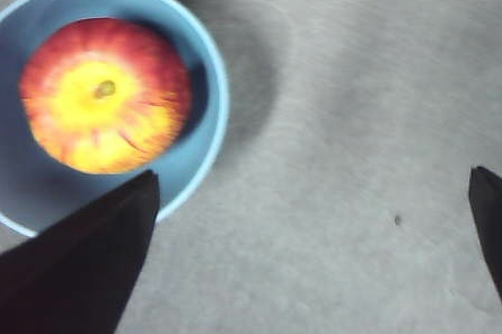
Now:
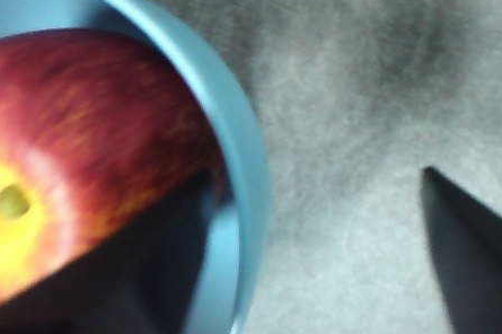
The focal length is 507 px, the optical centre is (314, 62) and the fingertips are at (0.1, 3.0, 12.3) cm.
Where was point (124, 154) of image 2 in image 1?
[167, 70]
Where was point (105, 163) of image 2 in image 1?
[161, 71]
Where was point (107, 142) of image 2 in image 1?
[162, 63]
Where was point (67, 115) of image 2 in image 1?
[144, 48]
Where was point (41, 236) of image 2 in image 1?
[127, 100]
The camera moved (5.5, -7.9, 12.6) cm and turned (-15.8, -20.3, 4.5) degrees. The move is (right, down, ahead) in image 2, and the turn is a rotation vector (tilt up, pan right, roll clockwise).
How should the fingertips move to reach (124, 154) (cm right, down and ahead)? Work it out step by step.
Match in image 1: (167, 70)
Lens distortion: small
With the camera's turn undone = (167, 70) rotated by (15.8, 20.3, -4.5) degrees = (345, -67)
Disparity in x = 345 - 124 = 221 px
Pixels from centre = 345 - 314 = 31 px
Depth = (focal length · move right - pixels from centre · move ahead) / disparity = (507 · 5.5 - 31 · 12.6) / 221 = (2788.5 - 390.6) / 221 = 2397.9 / 221 = 10.9 cm
Right of the camera = (x - centre x) · depth / focal length = (124 - 314) · 10.9 / 507 = -4.1 cm
Down from the camera = (y - centre y) · depth / focal length = (154 - 62) · 10.9 / 507 = 2.0 cm
Offset = (right, down, depth) - fingertips = (-4.1, 2.0, 10.9) - (0.1, 3.0, 12.3) = (-4.2, -1.0, -1.4) cm
If I closed now, would that point be between the fingertips? maybe
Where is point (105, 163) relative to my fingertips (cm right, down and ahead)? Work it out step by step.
Match in image 1: (161, 71)
Lens distortion: small
With the camera's turn undone = (161, 71) rotated by (15.8, 20.3, -4.5) degrees = (340, -66)
Disparity in x = 340 - 105 = 235 px
Pixels from centre = 340 - 314 = 26 px
Depth = (focal length · move right - pixels from centre · move ahead) / disparity = (507 · 5.5 - 26 · 12.6) / 235 = (2788.5 - 327.6) / 235 = 2460.9 / 235 = 10.5 cm
Right of the camera = (x - centre x) · depth / focal length = (105 - 314) · 10.5 / 507 = -4.3 cm
Down from the camera = (y - centre y) · depth / focal length = (163 - 62) · 10.5 / 507 = 2.1 cm
Offset = (right, down, depth) - fingertips = (-4.3, 2.1, 10.5) - (0.1, 3.0, 12.3) = (-4.4, -0.9, -1.8) cm
If I closed now, would that point be between the fingertips? maybe
